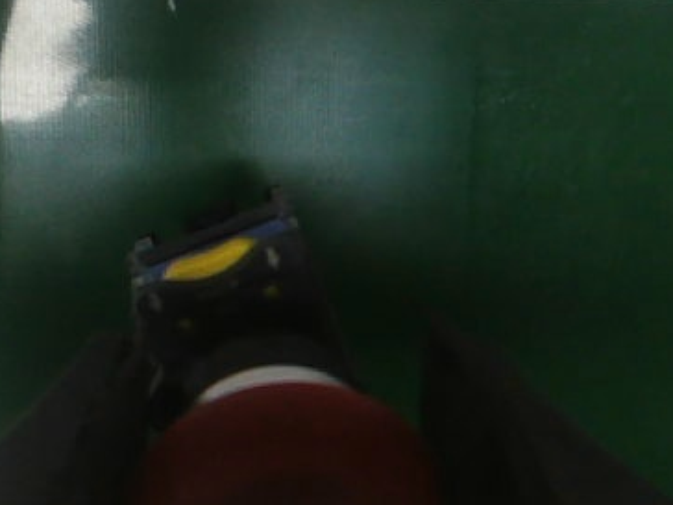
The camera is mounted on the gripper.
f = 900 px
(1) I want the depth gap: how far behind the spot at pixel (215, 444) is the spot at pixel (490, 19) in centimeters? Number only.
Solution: 9.0
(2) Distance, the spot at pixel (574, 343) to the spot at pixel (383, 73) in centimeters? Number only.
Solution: 7.7
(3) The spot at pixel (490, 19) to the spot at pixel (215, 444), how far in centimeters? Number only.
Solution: 12.5
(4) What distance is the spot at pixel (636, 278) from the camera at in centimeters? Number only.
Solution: 21.3
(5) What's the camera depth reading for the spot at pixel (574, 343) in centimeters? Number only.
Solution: 21.5
